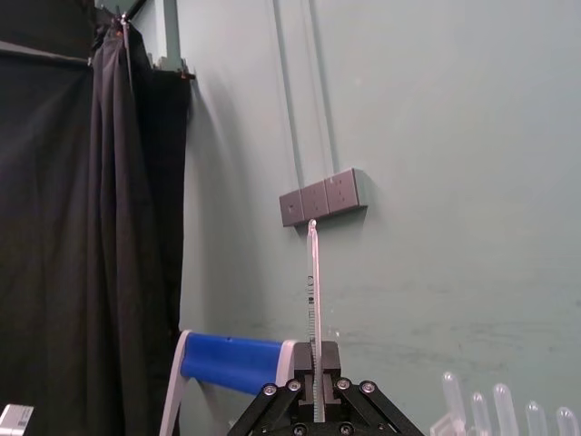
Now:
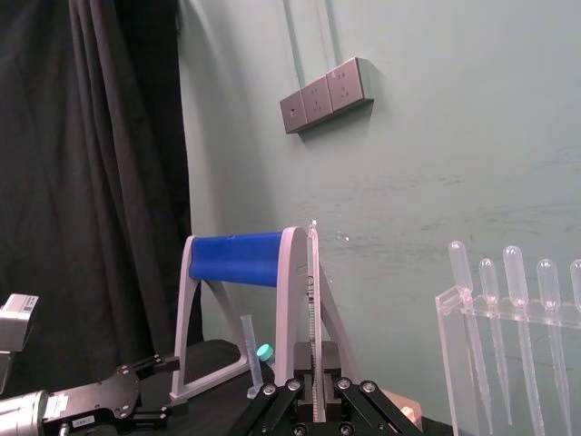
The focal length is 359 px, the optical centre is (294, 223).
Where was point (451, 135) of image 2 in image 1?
[439, 247]
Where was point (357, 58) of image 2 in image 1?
[353, 169]
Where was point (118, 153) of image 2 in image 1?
[119, 234]
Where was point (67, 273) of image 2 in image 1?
[44, 351]
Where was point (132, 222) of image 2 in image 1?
[123, 303]
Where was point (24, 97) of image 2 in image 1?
[34, 173]
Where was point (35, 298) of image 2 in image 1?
[30, 409]
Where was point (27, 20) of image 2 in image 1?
[52, 106]
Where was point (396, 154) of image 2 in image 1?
[387, 258]
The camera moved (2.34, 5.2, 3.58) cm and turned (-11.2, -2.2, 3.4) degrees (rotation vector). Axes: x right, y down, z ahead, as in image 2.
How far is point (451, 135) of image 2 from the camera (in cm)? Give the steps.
Match in image 1: (439, 247)
Lens distortion: small
Corrected for the turn = (439, 247) rotated by (11.2, 2.2, -3.4) degrees = (456, 167)
Disparity in y = 167 - 135 = 32 px
Pixels from centre = 167 - 223 = -56 px
Depth = (focal length * move down - pixels from centre * move ahead) / disparity = (359 * 5.2 - (-56) * 3.58) / 32 = (1866.8 - (-200.48)) / 32 = 2067.28 / 32 = 64.6 cm
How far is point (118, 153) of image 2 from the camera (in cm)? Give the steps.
Match in image 1: (119, 234)
Lens distortion: small
Corrected for the turn = (119, 234) rotated by (11.2, 2.2, -3.4) degrees = (133, 174)
Disparity in y = 174 - 153 = 21 px
Pixels from centre = 174 - 223 = -49 px
Depth = (focal length * move down - pixels from centre * move ahead) / disparity = (359 * 5.2 - (-49) * 3.58) / 21 = (1866.8 - (-175.42)) / 21 = 2042.22 / 21 = 97.2 cm
